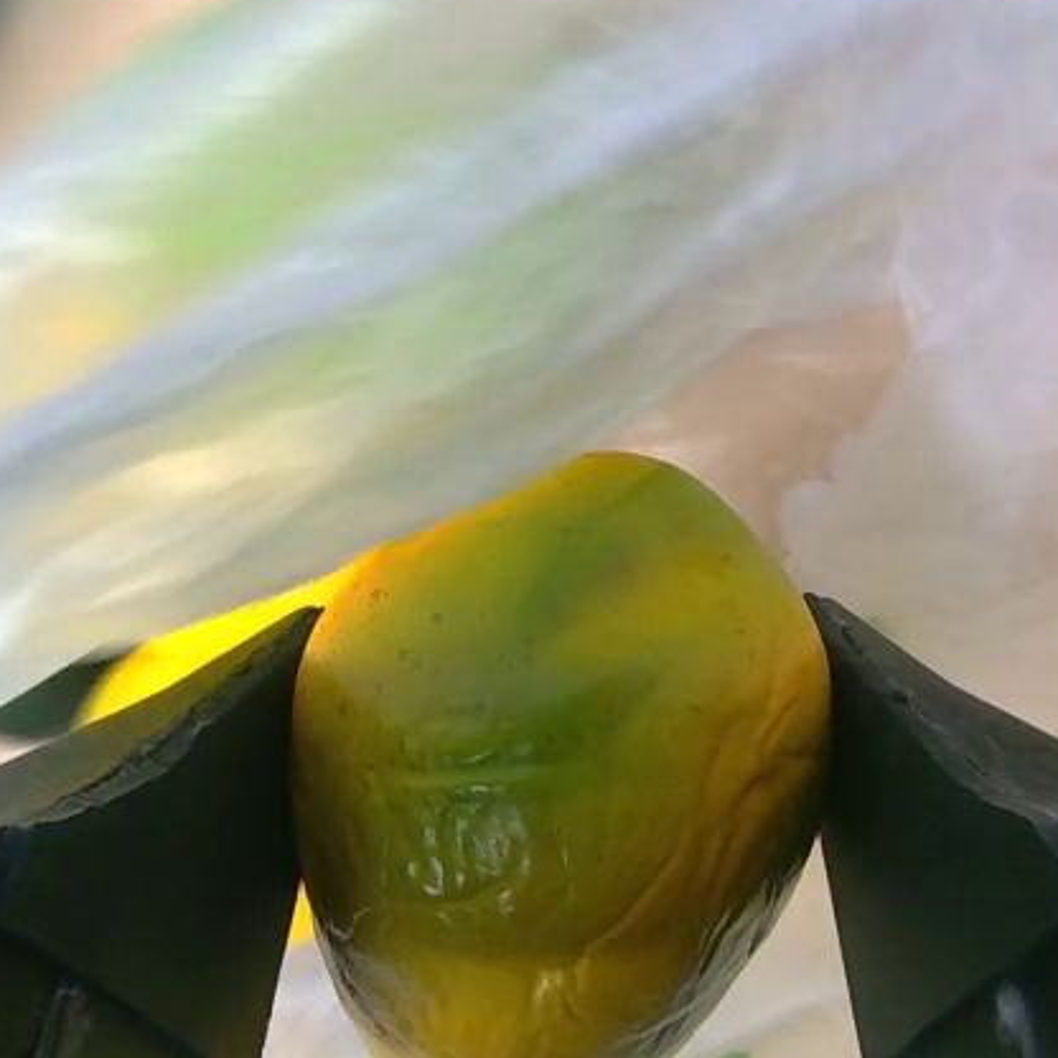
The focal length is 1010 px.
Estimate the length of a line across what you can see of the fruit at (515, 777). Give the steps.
True size: about 6.0 cm
Edge pixels: (293, 782), (822, 772)
Apparent size = sqrt((822 - 293)^2 + (782 - 772)^2) = 529 px
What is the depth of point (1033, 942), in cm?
6.8
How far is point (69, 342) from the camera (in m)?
0.252
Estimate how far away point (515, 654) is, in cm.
10.4
